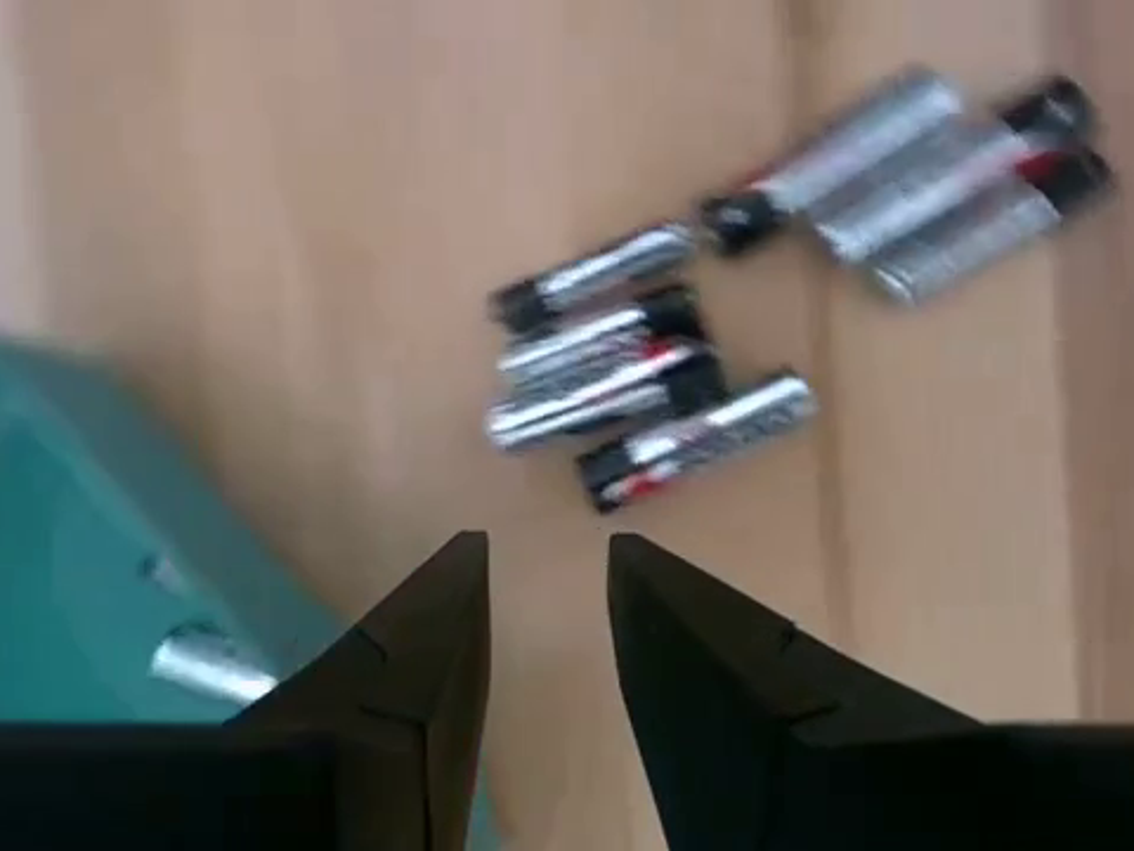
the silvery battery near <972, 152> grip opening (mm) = 14
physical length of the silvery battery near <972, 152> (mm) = 54
